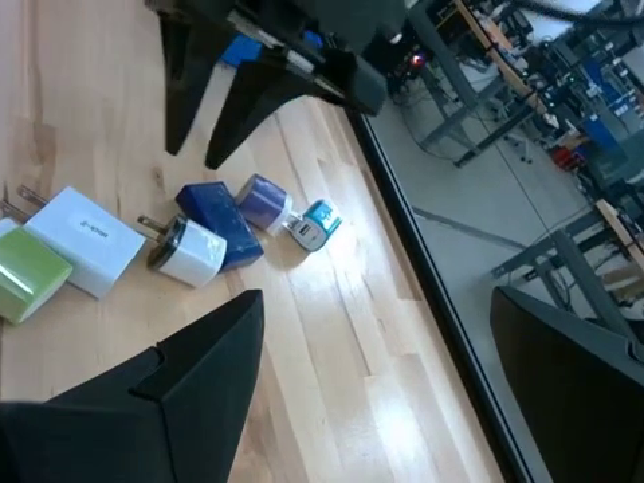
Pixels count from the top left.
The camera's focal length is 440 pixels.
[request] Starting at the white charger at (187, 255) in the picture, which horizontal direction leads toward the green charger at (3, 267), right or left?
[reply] Left.
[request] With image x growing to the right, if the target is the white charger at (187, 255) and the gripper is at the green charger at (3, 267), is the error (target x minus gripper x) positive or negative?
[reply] Positive.
